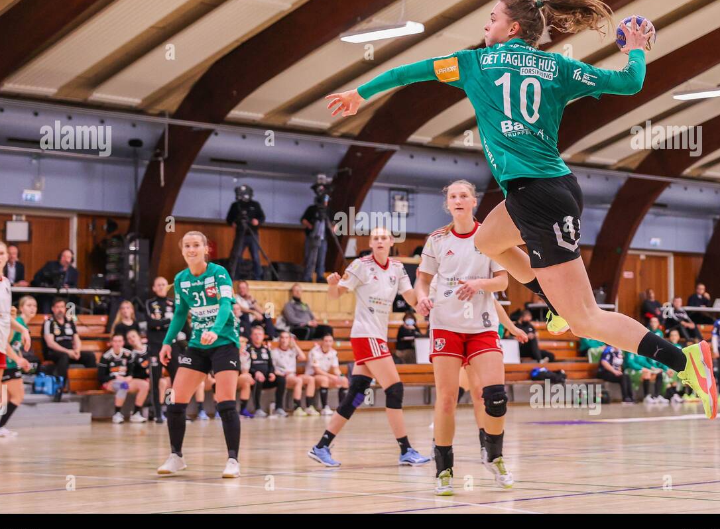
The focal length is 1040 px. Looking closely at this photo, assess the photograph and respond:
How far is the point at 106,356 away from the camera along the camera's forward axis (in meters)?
16.8

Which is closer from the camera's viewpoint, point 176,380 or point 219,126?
point 176,380

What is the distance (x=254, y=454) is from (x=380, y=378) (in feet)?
6.39

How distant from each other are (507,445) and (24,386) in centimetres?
953

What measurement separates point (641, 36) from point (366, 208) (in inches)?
794

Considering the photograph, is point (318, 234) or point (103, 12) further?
point (318, 234)

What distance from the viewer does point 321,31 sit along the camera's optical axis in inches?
733

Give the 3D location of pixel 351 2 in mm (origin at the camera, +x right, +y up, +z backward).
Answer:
(-155, 4559, -18121)

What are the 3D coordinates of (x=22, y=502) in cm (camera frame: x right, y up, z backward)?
(-199, -141, -620)

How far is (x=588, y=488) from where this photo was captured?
6.54m

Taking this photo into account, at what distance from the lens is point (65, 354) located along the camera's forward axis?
1695 centimetres

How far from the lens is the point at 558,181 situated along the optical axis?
4.93 meters

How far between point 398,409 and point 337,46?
1240 centimetres

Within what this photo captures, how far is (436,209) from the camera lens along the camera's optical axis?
26909 millimetres

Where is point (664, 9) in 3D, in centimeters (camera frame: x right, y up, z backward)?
(618, 517, -2107)

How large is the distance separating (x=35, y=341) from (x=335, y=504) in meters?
13.1

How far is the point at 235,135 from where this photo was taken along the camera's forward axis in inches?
886

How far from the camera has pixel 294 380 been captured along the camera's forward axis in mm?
18404

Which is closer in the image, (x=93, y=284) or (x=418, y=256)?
(x=93, y=284)

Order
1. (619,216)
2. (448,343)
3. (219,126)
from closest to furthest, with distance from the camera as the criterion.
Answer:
(448,343)
(219,126)
(619,216)

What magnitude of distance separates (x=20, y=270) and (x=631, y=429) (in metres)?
11.5

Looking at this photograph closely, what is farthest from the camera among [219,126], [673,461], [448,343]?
[219,126]

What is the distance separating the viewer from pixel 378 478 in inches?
297
